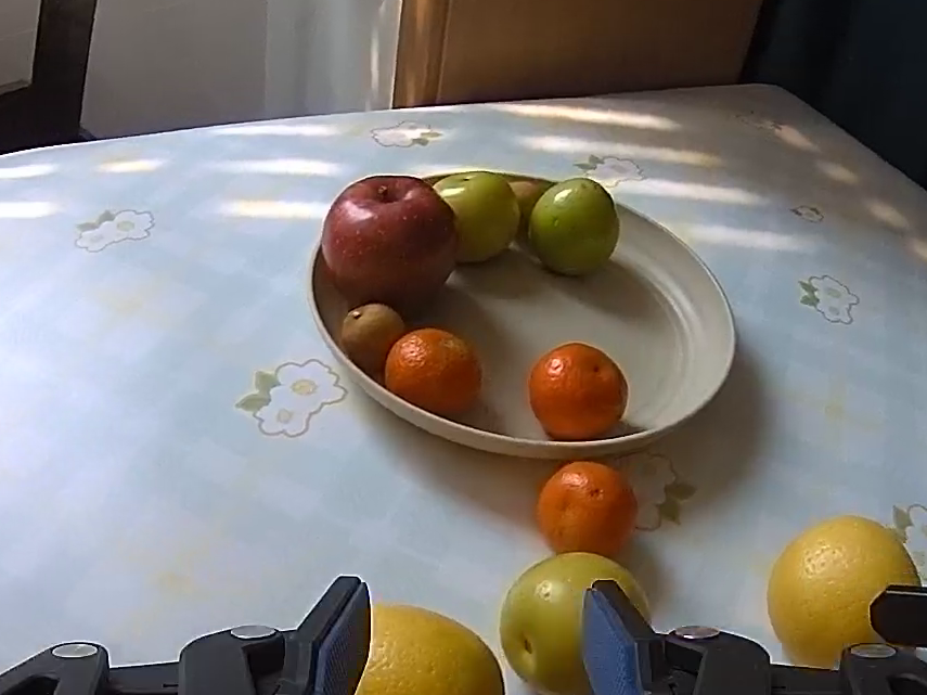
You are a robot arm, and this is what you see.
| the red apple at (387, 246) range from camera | 328mm |
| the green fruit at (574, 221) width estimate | 45mm |
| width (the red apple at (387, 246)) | 58mm |
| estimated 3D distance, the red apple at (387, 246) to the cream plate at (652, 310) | 143mm |
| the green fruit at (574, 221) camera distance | 383mm |
